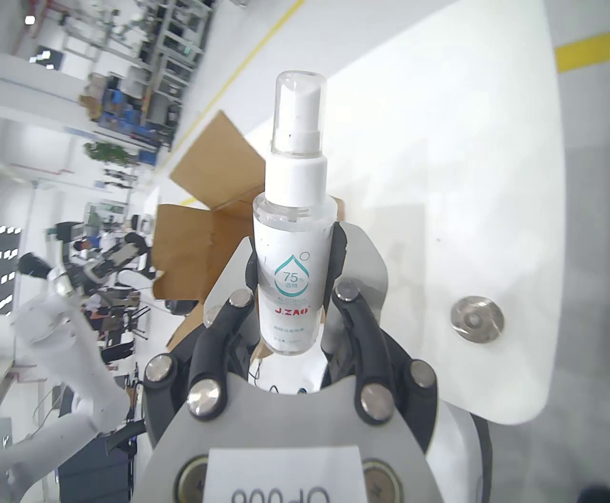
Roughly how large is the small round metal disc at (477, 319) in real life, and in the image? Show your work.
True span ≈ 5.6 cm
Edge pixels: (477, 296), (477, 343)
Span in pixels = 343 − 296 = 47 px
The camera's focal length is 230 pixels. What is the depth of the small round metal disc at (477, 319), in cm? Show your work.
Depth = focal length × true span / span in pixels = 230 × 5.6 / 47 = 27.4 cm
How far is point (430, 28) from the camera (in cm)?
34.3
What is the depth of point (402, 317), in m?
0.34
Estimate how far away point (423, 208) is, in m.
0.34
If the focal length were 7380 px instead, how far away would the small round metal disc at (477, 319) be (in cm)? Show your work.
Depth = focal length × true span / span in pixels = 7380 × 5.6 / 47 = 879.3 cm
